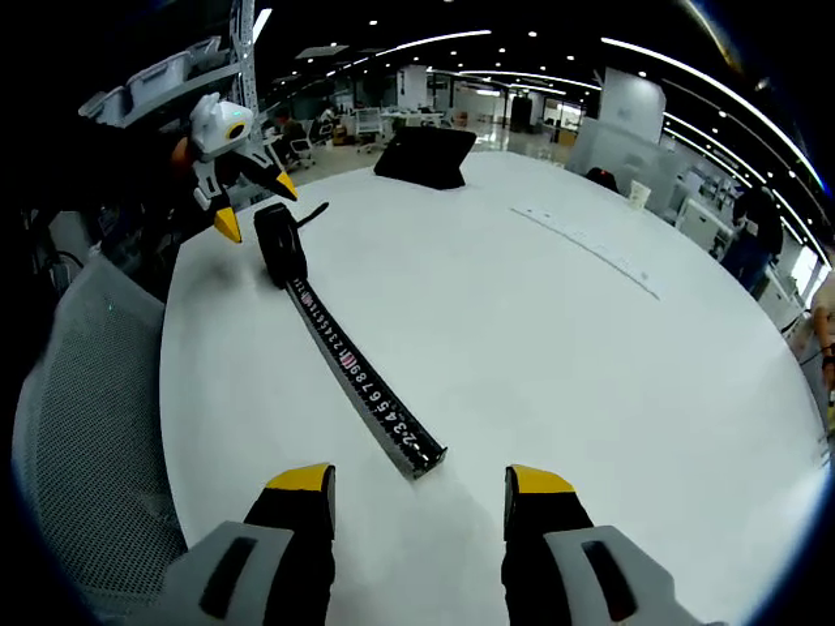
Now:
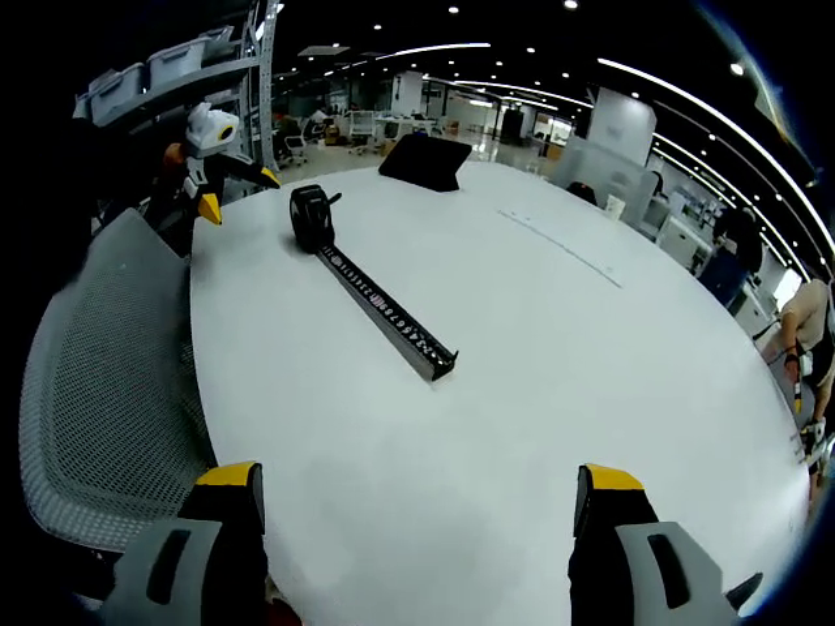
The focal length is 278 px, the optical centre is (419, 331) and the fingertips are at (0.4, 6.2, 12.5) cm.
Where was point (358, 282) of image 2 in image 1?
[327, 328]
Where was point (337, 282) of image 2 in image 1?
[305, 328]
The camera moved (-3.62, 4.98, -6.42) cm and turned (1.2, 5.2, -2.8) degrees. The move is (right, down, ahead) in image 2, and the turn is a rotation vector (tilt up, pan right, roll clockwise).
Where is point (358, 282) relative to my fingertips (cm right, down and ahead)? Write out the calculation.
In image 1: (327, 328)
Lens distortion: small
Without the rotation = (327, 328) rotated by (-1.2, -5.2, 2.8) degrees = (298, 329)
Parallax in x = 298 - 358 = -60 px
Pixels from centre = 298 - 419 = -121 px
Depth = (focal length * move right - pixels from centre * move ahead) / parallax = (278 * (-3.62) - (-121) * (-6.42)) / (-60) = (-1006.36 - 776.82) / (-60) = -1783.18 / (-60) = 29.7 cm
Right of the camera: about -6.8 cm
Down from the camera: about -5.4 cm
Offset = (right, down, depth) - fingertips = (-6.8, -5.4, 29.7) - (0.4, 6.2, 12.5) = (-7.2, -11.6, 17.2) cm
Between the fingers? no
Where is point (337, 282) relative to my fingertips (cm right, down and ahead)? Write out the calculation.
In image 1: (305, 328)
Lens distortion: small
Without the rotation = (305, 328) rotated by (-1.2, -5.2, 2.8) degrees = (274, 327)
Parallax in x = 274 - 337 = -63 px
Pixels from centre = 274 - 419 = -145 px
Depth = (focal length * move right - pixels from centre * move ahead) / parallax = (278 * (-3.62) - (-145) * (-6.42)) / (-63) = (-1006.36 - 930.9) / (-63) = -1937.26 / (-63) = 30.8 cm
Right of the camera: about -9.5 cm
Down from the camera: about -5.7 cm
Offset = (right, down, depth) - fingertips = (-9.5, -5.7, 30.8) - (0.4, 6.2, 12.5) = (-9.9, -11.9, 18.3) cm
Between the fingers? no
